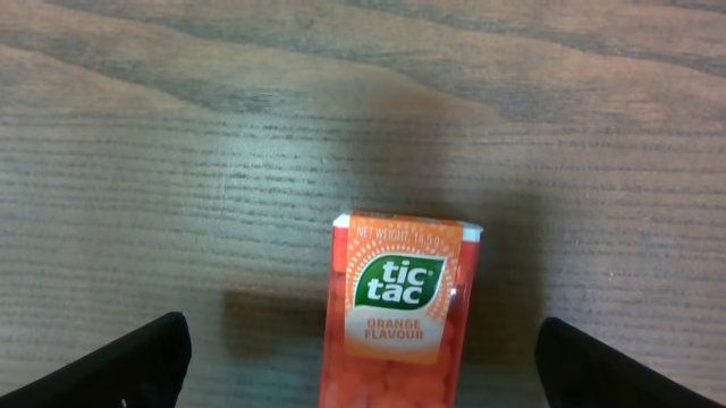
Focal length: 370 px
L/R offset to the orange candy box at (x=399, y=312) from the tips?
=> Around 11 millimetres right.
